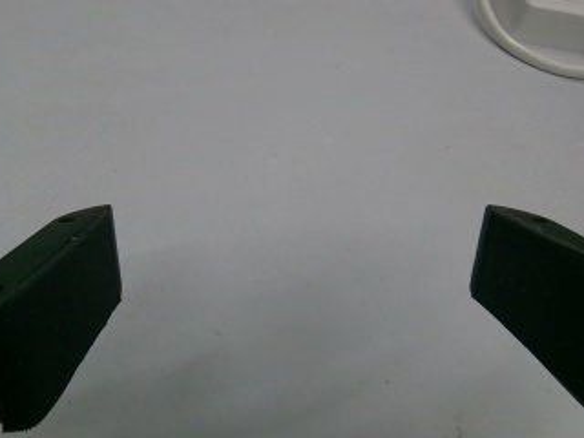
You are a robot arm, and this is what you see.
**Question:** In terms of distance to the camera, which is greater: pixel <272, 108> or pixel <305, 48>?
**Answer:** pixel <305, 48>

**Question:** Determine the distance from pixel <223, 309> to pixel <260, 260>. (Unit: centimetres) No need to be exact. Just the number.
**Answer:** 2

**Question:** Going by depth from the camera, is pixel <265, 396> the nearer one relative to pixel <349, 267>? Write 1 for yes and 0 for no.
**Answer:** 1

